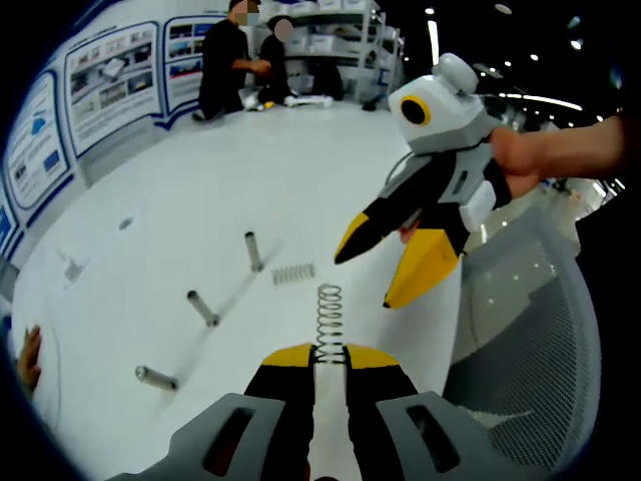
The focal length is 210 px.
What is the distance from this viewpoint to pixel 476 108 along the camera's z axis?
102 mm

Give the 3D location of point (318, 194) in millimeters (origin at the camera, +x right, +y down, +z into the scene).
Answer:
(-9, -93, 384)

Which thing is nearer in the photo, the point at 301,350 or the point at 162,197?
the point at 301,350

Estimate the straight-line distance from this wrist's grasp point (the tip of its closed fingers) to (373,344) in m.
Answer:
0.109

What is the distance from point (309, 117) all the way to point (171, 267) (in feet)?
2.885

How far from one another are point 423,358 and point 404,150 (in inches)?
25.19

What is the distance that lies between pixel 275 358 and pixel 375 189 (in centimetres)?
39.2

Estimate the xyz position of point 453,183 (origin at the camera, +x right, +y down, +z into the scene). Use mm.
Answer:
(85, -40, 117)

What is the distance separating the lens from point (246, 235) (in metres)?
0.223

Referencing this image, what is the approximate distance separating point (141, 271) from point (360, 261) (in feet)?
1.075

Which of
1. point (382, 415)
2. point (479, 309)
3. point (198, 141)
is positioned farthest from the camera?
point (198, 141)

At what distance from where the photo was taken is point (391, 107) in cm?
14.4

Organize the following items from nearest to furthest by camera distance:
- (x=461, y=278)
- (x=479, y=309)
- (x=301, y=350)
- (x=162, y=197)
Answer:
1. (x=301, y=350)
2. (x=479, y=309)
3. (x=461, y=278)
4. (x=162, y=197)

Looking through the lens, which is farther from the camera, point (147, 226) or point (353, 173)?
point (353, 173)

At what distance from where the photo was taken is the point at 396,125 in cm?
92.3

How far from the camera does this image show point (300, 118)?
830mm

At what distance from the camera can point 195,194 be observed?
14.53 inches

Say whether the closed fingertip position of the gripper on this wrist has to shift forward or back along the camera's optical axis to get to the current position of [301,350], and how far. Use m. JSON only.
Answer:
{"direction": "back", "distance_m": 0.020}

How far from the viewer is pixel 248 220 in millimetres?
322

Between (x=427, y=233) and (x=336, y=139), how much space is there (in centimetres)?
61.5

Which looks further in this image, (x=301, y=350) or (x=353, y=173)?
(x=353, y=173)

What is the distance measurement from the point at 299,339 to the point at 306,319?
0.025m

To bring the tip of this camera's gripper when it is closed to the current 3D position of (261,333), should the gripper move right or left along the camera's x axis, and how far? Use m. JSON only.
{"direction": "left", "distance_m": 0.068}

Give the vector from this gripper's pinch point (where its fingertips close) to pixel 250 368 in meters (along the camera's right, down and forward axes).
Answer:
(-0.075, 0.062, 0.059)

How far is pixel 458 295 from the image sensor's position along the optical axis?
24.8 centimetres

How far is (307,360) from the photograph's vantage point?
0.282 ft

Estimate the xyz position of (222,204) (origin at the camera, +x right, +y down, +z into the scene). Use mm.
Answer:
(-183, -73, 349)
